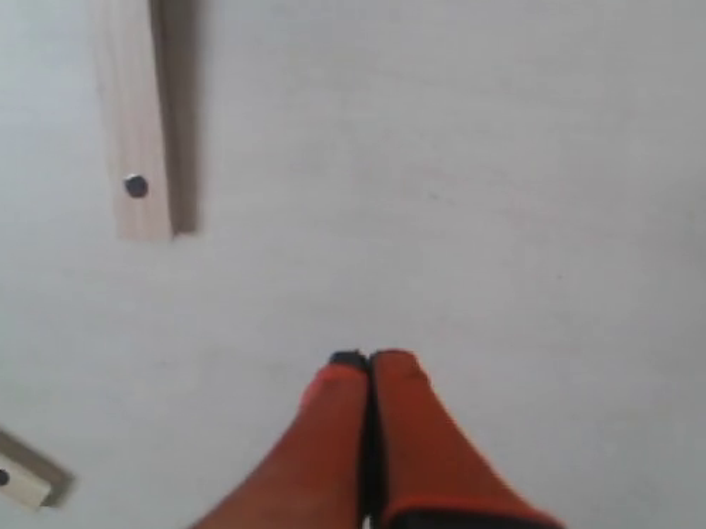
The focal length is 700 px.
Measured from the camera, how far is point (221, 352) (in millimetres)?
239

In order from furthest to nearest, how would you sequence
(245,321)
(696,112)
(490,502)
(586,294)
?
(245,321), (586,294), (696,112), (490,502)

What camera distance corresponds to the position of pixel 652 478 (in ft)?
0.76

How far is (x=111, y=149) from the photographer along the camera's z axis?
0.688ft

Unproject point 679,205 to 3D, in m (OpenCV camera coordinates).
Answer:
(0.095, -0.017, 0.199)

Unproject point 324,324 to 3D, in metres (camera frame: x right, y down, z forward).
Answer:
(-0.009, 0.020, 0.230)

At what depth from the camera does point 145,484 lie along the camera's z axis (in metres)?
0.26

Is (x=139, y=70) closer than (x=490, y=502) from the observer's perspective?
No

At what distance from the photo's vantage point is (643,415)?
0.734 ft

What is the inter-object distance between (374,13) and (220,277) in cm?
9.7

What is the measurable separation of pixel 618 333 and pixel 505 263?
1.62 inches

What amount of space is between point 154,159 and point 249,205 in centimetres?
3.2

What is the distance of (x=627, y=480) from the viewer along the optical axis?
233mm

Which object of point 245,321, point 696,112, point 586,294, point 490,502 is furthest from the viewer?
point 245,321

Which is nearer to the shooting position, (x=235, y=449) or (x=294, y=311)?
(x=294, y=311)

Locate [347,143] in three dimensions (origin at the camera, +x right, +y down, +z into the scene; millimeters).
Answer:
(-2, -36, 208)

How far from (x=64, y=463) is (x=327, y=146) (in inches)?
6.06

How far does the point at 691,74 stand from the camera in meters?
0.19

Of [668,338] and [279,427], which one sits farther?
[279,427]

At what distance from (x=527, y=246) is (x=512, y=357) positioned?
1.47 inches

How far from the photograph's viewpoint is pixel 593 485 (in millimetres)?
235

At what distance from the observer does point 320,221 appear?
218 millimetres

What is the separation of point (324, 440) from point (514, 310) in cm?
14.2
